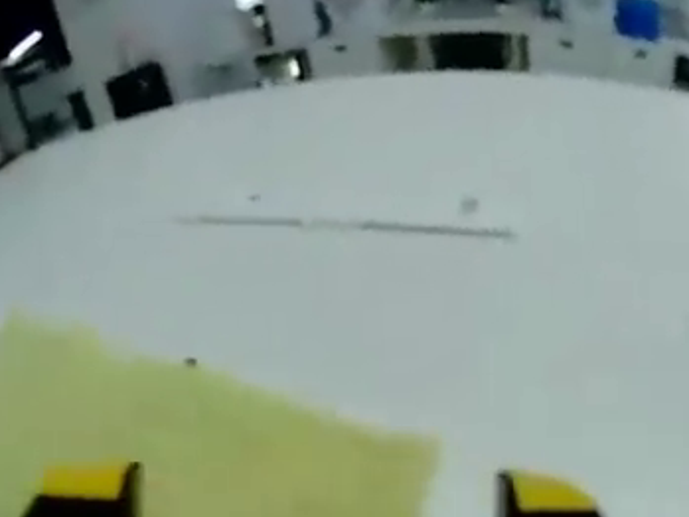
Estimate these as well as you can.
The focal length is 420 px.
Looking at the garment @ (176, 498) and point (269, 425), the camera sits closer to the garment @ (176, 498).
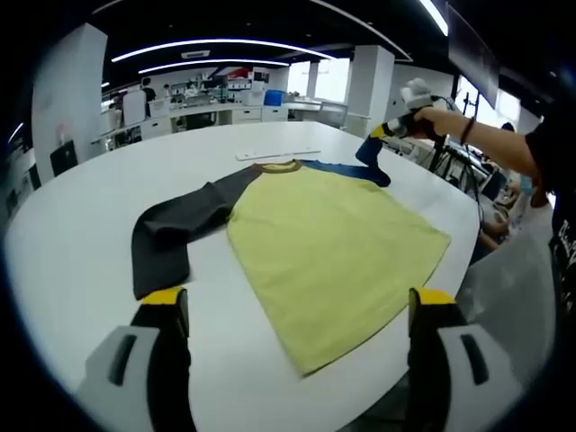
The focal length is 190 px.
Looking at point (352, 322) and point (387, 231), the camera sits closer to point (352, 322).
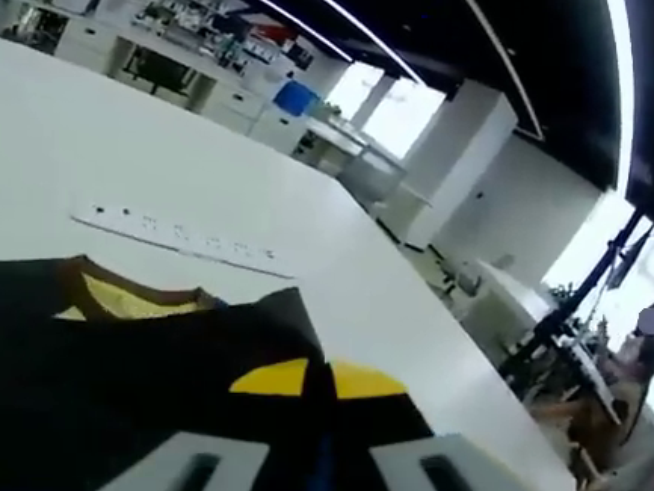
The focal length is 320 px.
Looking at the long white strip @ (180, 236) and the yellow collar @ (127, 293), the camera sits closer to the yellow collar.
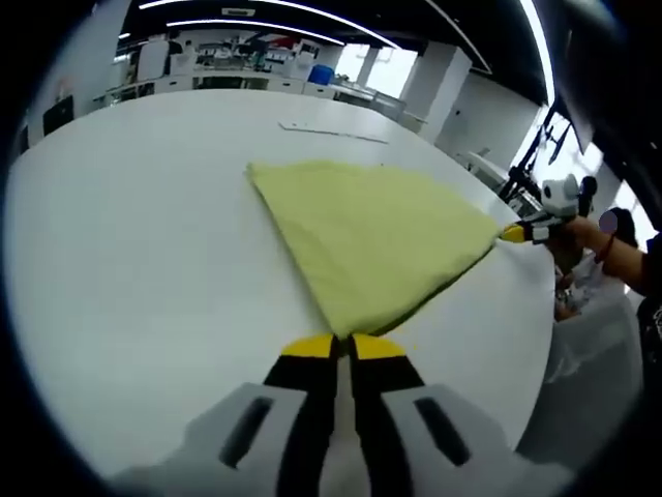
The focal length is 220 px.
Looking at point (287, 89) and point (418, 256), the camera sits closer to point (418, 256).
